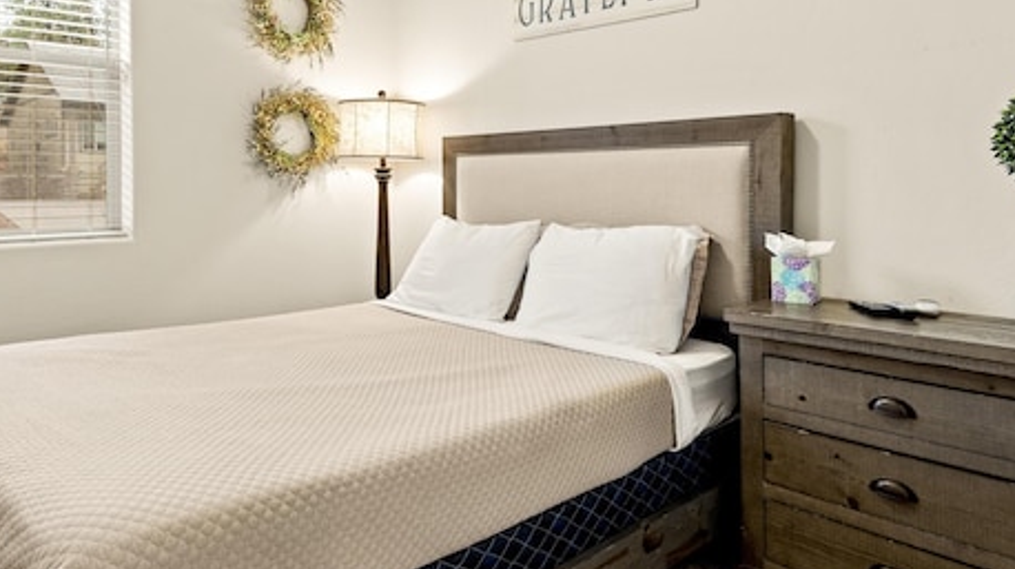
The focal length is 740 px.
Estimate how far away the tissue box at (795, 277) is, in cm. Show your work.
Edge pixels: (770, 280), (820, 280)
Real size ~ 14.4 cm
Apparent size = 820 - 770 = 50 px
Distance = focal length * real size / apparent size = 740 * 14.4 / 50 = 213.1 cm
